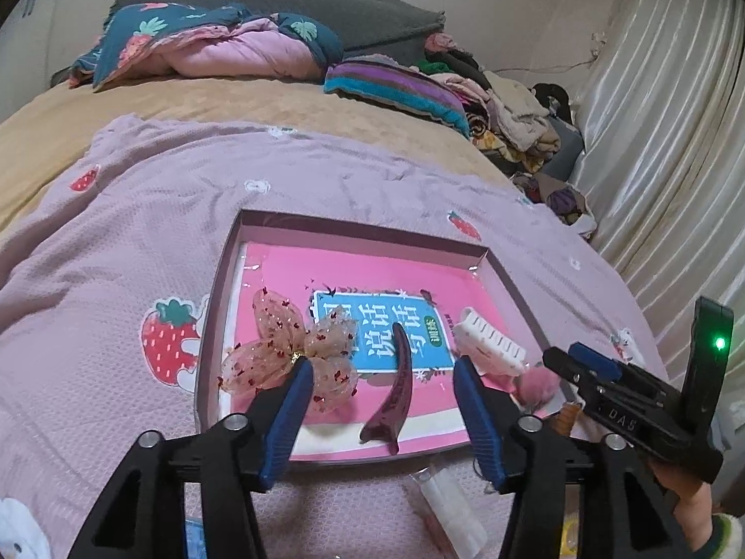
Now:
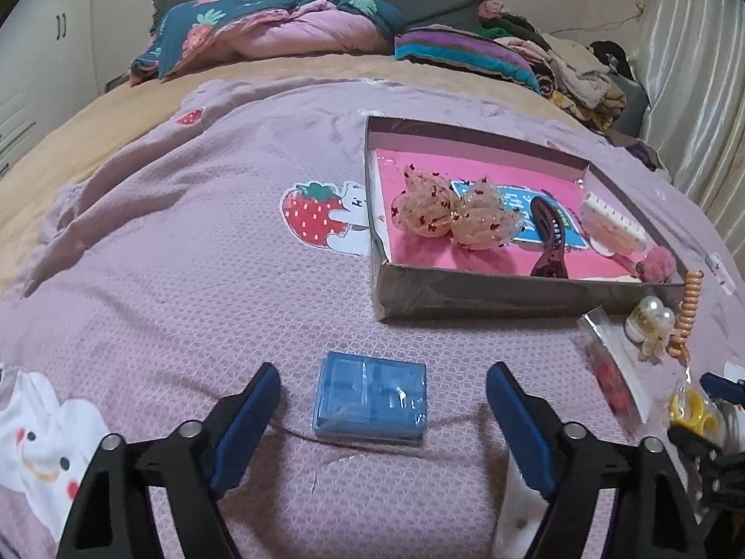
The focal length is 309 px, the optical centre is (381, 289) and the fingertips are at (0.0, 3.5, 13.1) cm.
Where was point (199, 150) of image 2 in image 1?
[79, 241]
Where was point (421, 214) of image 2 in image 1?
[250, 376]
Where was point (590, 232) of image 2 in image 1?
[462, 350]
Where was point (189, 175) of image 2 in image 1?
[70, 273]
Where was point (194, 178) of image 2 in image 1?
[74, 277]
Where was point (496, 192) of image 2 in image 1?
[349, 322]
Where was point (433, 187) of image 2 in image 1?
[275, 329]
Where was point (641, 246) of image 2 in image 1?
[517, 372]
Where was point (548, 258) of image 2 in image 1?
[383, 414]
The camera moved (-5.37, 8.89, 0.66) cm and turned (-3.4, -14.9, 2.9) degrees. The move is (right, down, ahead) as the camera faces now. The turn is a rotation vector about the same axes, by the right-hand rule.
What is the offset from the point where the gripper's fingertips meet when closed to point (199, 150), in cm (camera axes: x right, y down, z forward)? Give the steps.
Match in image 1: (79, 241)
Lens distortion: too large to triangulate
Depth: about 24.0 cm
Right of the camera: about -17.7 cm
Down from the camera: about -13.5 cm
From the fingertips = (right, down, depth) - fingertips = (-17.7, -13.5, 24.0) - (0.0, 3.5, 13.1) = (-17.7, -17.0, 10.9) cm
Between the fingers? no
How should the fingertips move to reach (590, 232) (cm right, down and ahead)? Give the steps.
Match in image 1: (462, 350)
Lens distortion: too large to triangulate
Depth: about 23.9 cm
Right of the camera: about 19.8 cm
Down from the camera: about -5.4 cm
From the fingertips = (right, down, depth) - fingertips = (19.8, -5.4, 23.9) - (0.0, 3.5, 13.1) = (19.8, -8.9, 10.8) cm
Between the fingers? no
